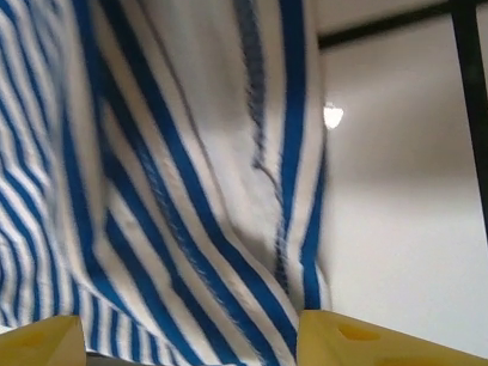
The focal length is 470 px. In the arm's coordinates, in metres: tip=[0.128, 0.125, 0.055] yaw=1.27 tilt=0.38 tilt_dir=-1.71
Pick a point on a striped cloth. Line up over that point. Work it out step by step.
Striped cloth: pixel (133, 206)
Spot straight below the gripper: (247, 212)
Offset right in the picture ≈ -0.029 m
Offset up in the picture ≈ 0.002 m
Picture right, in the arm's axes = (cos(yaw), sin(yaw)) = (cos(1.27), sin(1.27)) = (0.296, 0.955)
Picture up, in the arm's axes = (-sin(yaw), cos(yaw)) = (-0.955, 0.296)
Move = offset right × picture right + offset up × picture up = -0.029 × (0.296, 0.955) + 0.002 × (-0.955, 0.296) = (-0.010, -0.027) m
Target = tip + move = (0.128, 0.125) + (-0.010, -0.027) = (0.118, 0.098) m
Distance to move = √((-0.010)² + (-0.027)²) = 0.029 m
Lined up to begin with (within 0.02 m)? 0.029 ≥ 0.02, so no
